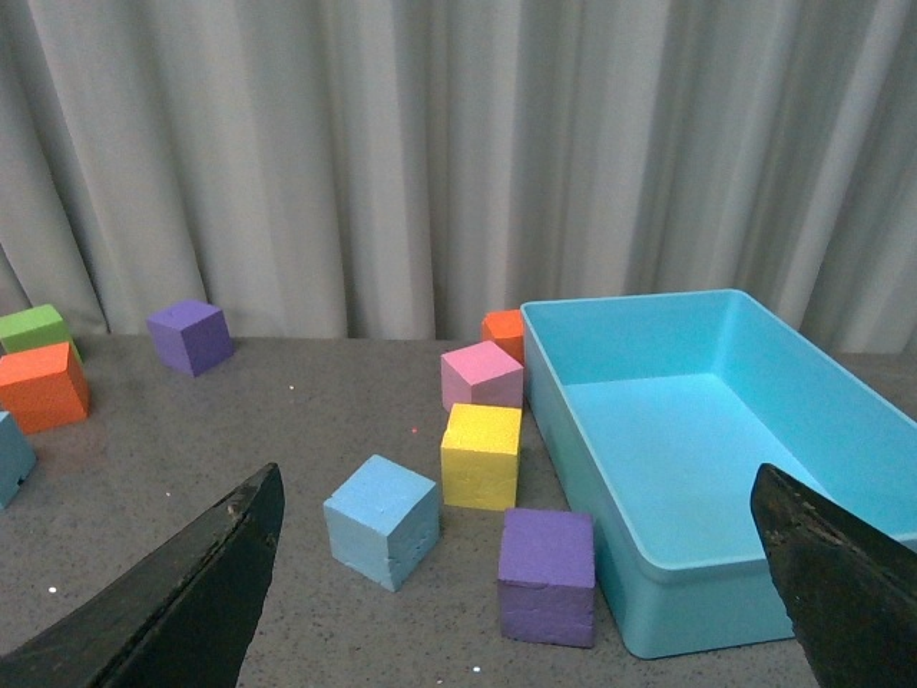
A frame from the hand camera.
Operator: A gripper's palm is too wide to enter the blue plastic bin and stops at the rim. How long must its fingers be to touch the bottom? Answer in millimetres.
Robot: 97 mm
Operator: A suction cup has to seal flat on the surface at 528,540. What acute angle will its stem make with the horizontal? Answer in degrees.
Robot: 89 deg
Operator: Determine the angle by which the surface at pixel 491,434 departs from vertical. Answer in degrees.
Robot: 89 deg
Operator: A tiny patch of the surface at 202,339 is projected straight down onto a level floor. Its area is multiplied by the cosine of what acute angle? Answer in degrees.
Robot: 83 deg
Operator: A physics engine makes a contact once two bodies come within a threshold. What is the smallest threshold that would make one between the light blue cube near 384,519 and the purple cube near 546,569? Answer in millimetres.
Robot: 54 mm
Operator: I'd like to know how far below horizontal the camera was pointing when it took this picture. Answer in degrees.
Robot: 30 deg
